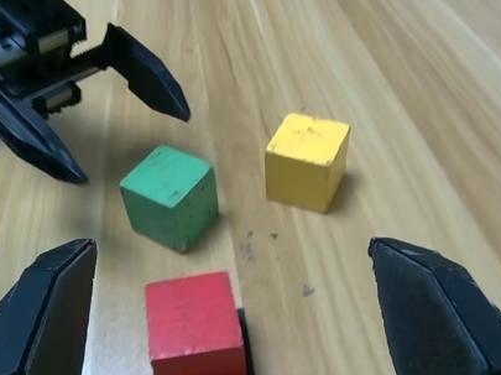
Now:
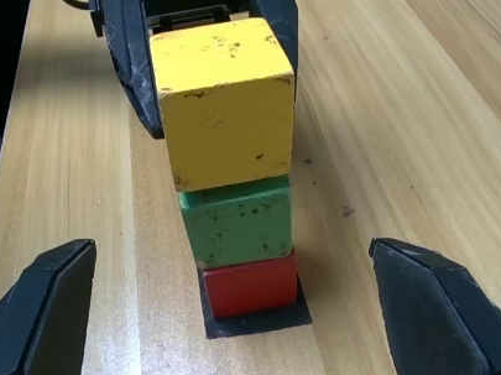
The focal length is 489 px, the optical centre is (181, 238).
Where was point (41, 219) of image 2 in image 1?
[6, 279]
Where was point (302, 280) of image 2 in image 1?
[254, 361]
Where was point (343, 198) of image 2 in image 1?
[304, 276]
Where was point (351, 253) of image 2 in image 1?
[307, 334]
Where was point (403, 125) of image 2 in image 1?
[370, 203]
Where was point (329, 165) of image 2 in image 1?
[294, 240]
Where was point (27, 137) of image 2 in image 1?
[3, 192]
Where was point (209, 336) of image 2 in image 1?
out of view
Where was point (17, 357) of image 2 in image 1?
on the gripper
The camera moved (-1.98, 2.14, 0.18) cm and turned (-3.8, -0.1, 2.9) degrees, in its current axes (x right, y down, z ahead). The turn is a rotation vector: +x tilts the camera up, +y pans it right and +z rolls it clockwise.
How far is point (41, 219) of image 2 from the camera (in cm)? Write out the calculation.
Match in image 1: (6, 279)
Lens distortion: small
Corrected for the turn = (6, 279) rotated by (3.8, 0.1, -2.9) degrees = (9, 255)
Disparity in y = 255 - 219 = 36 px
Pixels from centre = 255 - 238 = 17 px
Depth = (focal length * move down - pixels from centre * move ahead) / disparity = (489 * 2.14 - 17 * 0.18) / 36 = (1046.46 - 3.06) / 36 = 1043.4 / 36 = 29.0 cm
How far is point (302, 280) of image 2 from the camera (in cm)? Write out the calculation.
Match in image 1: (254, 361)
Lens distortion: small
Corrected for the turn = (254, 361) rotated by (3.8, 0.1, -2.9) degrees = (259, 323)
Disparity in x = 259 - 302 = -43 px
Pixels from centre = 259 - 181 = 78 px
Depth = (focal length * move right - pixels from centre * move ahead) / disparity = (489 * (-1.98) - 78 * 0.18) / (-43) = (-968.22 - 14.04) / (-43) = -982.26 / (-43) = 22.8 cm
